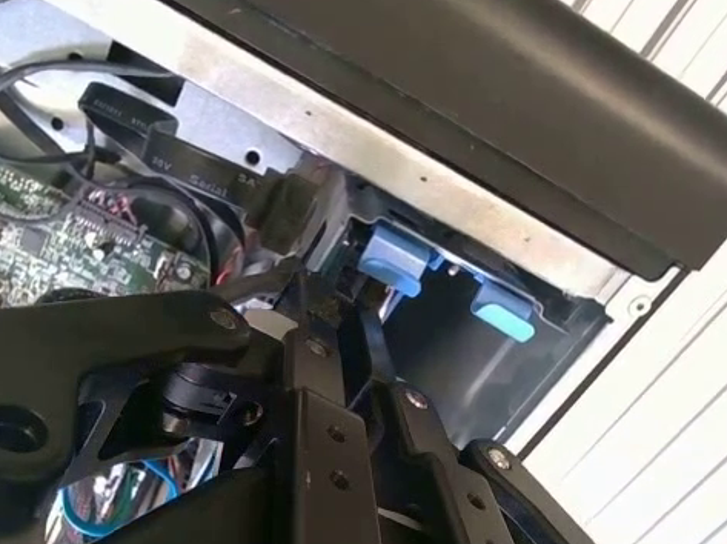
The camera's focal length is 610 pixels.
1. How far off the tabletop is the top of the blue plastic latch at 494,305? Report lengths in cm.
15.9
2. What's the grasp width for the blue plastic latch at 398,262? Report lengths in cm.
1.5
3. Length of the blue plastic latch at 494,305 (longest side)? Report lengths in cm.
1.7
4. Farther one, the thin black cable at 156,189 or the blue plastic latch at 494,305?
thin black cable
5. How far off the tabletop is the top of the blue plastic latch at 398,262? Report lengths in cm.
15.7
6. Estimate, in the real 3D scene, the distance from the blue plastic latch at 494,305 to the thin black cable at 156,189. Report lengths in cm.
17.9
